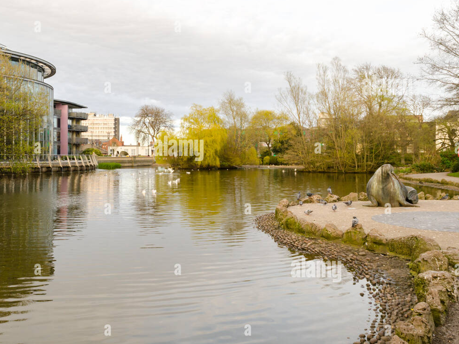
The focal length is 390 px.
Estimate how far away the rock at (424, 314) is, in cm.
459.0
